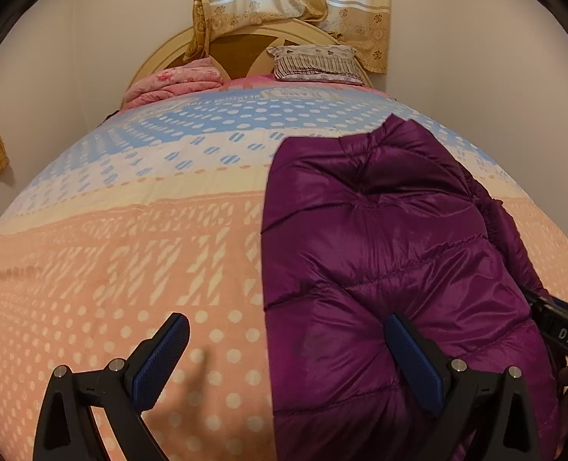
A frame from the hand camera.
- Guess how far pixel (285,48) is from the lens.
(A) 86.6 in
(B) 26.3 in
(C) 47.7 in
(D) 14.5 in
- C
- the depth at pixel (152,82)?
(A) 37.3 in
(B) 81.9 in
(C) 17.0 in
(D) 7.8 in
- A
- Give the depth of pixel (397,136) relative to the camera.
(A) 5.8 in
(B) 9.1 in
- A
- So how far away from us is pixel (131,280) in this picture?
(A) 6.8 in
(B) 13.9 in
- A
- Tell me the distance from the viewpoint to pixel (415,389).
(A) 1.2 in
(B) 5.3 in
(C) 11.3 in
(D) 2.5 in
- D
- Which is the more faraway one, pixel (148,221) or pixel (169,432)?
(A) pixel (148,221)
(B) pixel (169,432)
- A
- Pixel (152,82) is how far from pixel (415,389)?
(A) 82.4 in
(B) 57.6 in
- B
